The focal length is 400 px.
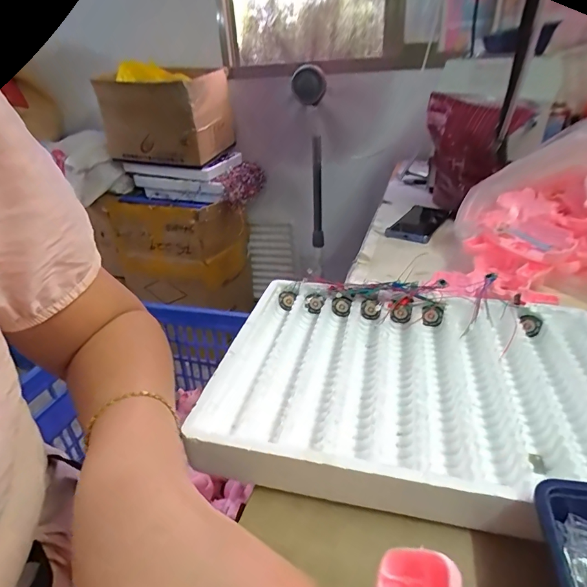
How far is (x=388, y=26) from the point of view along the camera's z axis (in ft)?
3.962

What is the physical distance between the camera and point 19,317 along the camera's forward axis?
0.238 m

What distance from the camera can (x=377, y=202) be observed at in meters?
1.185

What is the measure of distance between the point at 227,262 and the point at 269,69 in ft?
1.976

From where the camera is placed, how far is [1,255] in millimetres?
210

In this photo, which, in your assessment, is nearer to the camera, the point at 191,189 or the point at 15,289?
the point at 15,289

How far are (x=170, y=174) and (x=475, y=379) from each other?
1242 mm

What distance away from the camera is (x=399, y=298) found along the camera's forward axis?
44.2 cm

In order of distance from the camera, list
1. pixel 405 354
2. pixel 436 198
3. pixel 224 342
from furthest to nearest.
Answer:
pixel 224 342, pixel 436 198, pixel 405 354

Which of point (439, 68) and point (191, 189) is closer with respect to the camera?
point (439, 68)

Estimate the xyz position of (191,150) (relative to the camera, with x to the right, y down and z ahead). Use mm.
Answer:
(-329, -460, 1283)

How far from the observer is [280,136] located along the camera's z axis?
1.271 meters

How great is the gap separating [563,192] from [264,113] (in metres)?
0.926

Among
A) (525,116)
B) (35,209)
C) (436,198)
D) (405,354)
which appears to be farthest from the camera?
(436,198)

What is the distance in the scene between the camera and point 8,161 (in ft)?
0.642

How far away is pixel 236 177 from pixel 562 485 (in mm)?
1354

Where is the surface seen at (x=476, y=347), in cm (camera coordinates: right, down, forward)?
(19.1, 5.6, 41.5)

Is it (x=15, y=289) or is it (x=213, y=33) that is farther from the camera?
(x=213, y=33)

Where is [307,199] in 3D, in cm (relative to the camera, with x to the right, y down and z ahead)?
(4.8, -32.6, 137.5)

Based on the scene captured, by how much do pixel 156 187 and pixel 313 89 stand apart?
25.80 inches

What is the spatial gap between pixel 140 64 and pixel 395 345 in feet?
4.601

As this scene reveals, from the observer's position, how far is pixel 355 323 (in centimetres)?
42.8

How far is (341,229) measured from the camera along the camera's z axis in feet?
4.500
